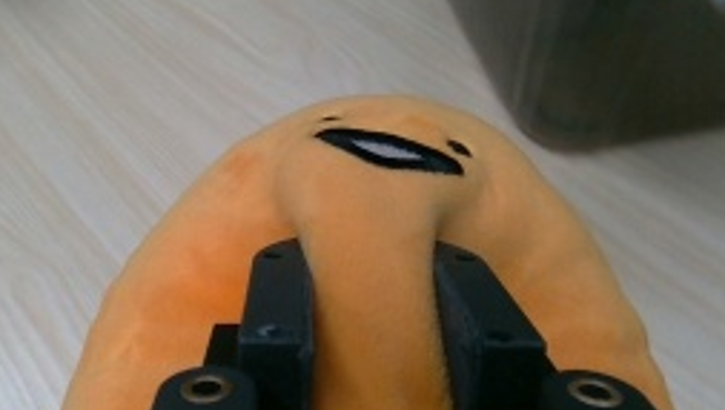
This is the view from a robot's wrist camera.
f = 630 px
From the lens, point column 73, row 15 is about 0.342 m away.
The z-distance from the camera to point column 242, row 64 is 0.315 m.
The photo places point column 113, row 1 at a depth of 0.350 m.
The distance from point column 113, row 1 to point column 242, row 64 is 0.100 m.
